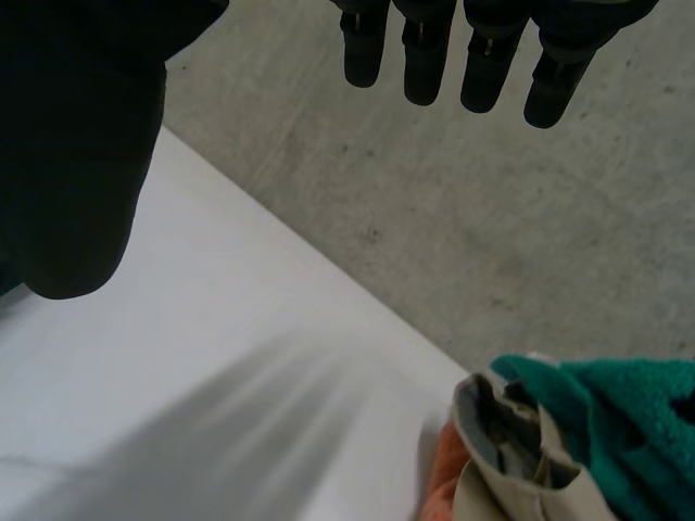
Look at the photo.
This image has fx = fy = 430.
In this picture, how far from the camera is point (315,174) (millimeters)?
Approx. 661 millimeters.
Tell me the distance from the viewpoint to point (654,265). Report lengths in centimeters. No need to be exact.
Approx. 54 centimeters.
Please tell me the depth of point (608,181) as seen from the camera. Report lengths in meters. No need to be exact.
Approx. 0.55 meters.
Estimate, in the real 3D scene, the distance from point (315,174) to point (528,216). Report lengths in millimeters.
Approx. 314 millimeters.
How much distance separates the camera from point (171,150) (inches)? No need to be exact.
Approx. 25 inches.
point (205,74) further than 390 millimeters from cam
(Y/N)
Y.
